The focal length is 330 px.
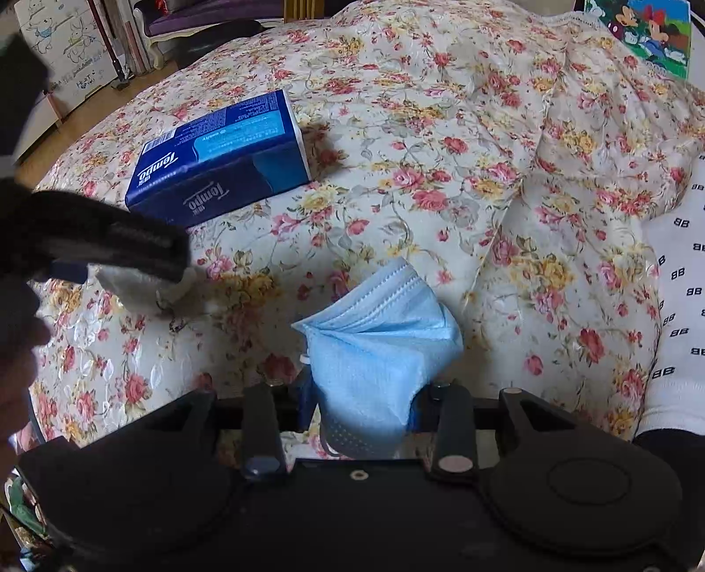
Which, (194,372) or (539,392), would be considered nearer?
(539,392)

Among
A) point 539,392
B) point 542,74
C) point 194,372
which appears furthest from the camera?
point 542,74

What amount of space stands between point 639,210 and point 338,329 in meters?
0.34

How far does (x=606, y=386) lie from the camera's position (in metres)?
0.17

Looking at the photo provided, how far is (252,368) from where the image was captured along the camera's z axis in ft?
0.62

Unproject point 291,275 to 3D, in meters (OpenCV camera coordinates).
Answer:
(-0.047, -0.011, 0.218)

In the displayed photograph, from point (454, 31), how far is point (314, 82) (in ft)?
0.69

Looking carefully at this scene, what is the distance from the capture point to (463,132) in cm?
28.4

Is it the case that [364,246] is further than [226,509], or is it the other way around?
[364,246]

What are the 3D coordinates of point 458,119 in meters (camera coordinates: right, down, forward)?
(0.100, -0.178, 0.297)

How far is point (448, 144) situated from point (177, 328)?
275 mm

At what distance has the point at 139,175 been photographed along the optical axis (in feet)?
0.71

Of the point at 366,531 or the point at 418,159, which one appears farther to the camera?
the point at 418,159

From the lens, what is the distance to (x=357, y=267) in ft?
0.70

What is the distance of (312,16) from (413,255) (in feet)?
3.27

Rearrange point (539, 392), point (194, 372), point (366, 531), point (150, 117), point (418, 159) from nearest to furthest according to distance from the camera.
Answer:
point (366, 531)
point (539, 392)
point (194, 372)
point (418, 159)
point (150, 117)

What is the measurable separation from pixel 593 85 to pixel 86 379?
24.50 inches

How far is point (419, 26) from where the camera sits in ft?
1.13

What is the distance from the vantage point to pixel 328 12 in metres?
0.75

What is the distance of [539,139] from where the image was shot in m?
0.30

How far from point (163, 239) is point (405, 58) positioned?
0.40m

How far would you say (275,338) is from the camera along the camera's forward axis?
0.20 m

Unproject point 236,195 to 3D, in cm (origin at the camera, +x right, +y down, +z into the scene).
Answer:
(-10.1, -7.8, 24.4)
